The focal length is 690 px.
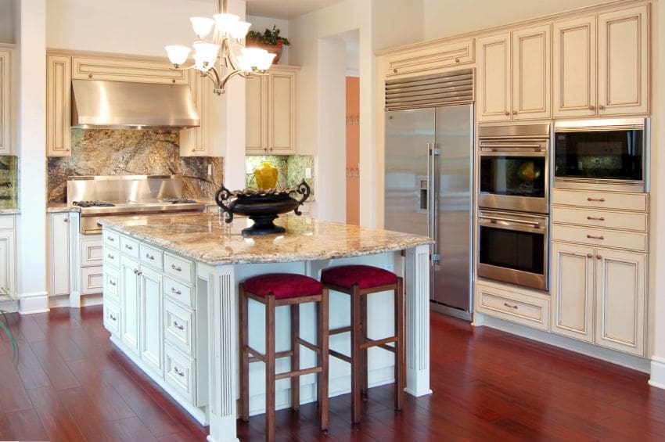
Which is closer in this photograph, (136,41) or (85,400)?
(85,400)

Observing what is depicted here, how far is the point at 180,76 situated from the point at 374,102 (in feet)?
6.20

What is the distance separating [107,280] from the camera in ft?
15.8

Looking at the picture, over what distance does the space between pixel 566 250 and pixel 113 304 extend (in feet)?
10.0

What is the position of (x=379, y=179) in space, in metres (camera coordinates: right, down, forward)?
(0.42, -0.37, 6.19)

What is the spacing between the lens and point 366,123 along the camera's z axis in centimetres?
625

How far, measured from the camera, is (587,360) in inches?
175

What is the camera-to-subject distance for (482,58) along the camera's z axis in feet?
16.9

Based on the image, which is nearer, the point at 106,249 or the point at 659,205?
the point at 659,205

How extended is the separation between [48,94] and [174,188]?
1.53m

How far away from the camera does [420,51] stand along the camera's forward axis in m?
5.70

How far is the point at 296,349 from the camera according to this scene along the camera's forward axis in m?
3.51

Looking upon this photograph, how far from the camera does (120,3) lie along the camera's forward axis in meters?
6.18

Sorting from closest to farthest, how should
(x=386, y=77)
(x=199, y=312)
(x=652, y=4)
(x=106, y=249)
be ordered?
(x=199, y=312)
(x=652, y=4)
(x=106, y=249)
(x=386, y=77)

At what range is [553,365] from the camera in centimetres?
434

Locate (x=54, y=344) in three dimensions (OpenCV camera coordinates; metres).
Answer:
(-1.94, 0.86, 4.82)

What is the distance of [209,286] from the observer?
3.18 metres

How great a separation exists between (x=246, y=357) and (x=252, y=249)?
529 millimetres

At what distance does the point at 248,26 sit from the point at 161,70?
2.28 meters

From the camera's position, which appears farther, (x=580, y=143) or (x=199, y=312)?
(x=580, y=143)

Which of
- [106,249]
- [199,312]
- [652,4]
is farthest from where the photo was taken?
[106,249]

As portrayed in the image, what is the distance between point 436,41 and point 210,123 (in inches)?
94.6

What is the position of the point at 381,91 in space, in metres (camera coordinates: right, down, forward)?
(0.43, -1.15, 6.15)
